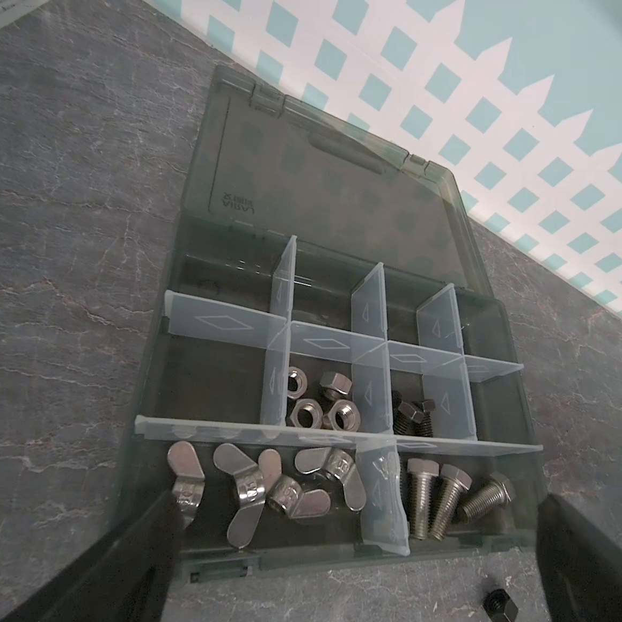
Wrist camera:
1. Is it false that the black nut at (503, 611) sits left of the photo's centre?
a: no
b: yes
b
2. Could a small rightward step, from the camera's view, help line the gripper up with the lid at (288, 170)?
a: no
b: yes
a
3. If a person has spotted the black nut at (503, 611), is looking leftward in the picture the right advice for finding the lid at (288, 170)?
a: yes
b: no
a
